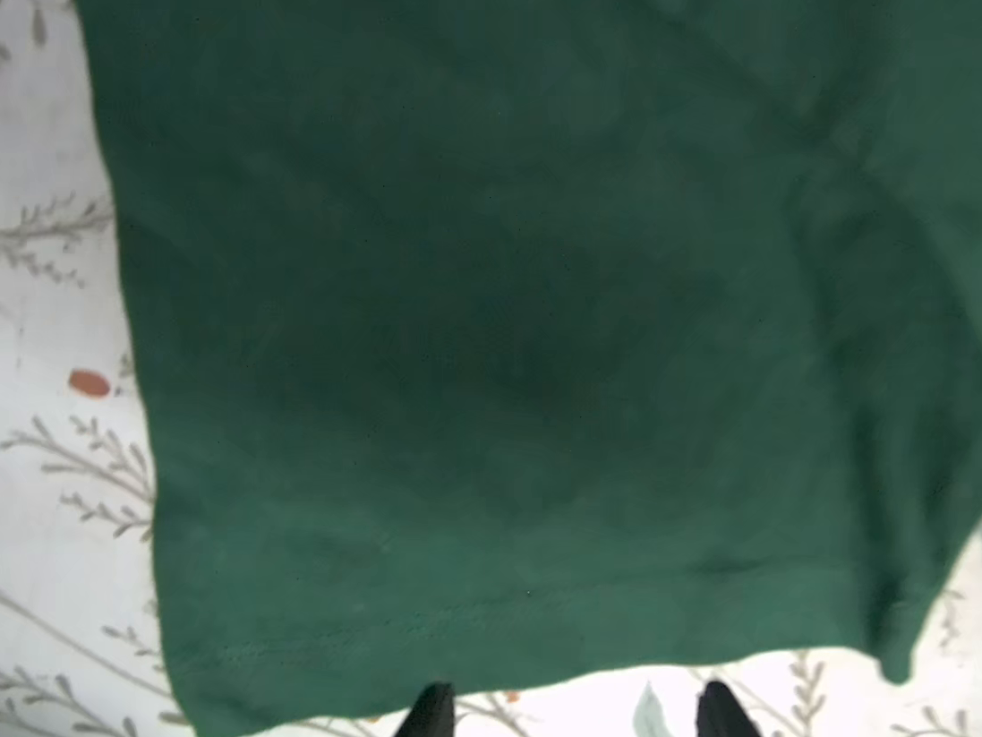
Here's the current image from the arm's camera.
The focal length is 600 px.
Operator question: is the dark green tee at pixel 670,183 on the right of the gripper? Yes.
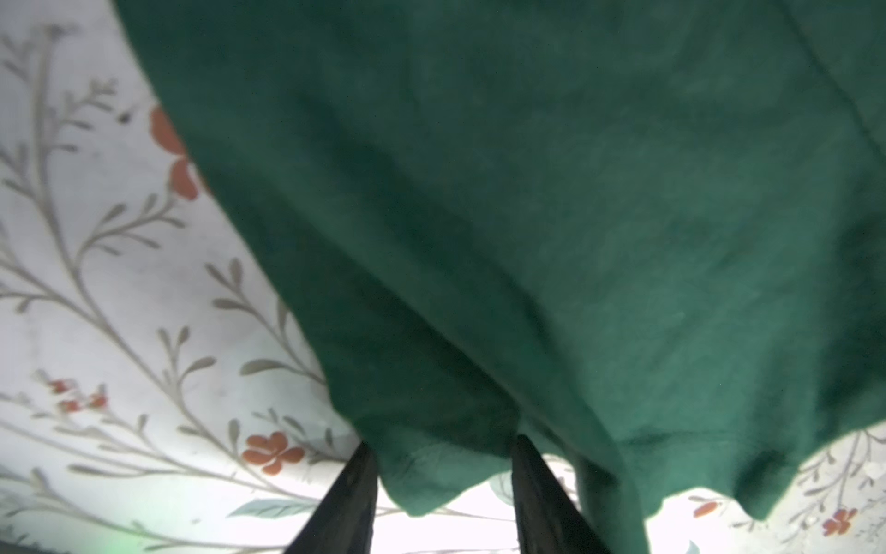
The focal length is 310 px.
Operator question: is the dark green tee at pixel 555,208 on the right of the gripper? Yes.
